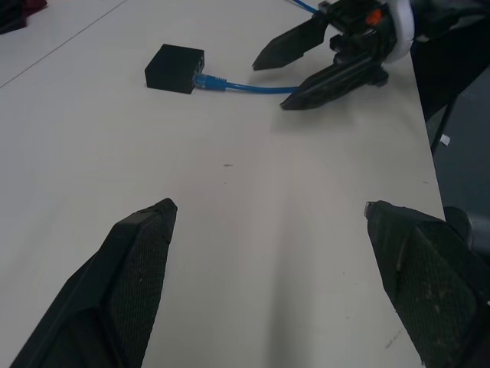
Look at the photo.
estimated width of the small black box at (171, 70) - 4.8 cm
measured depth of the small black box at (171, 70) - 28.2 cm
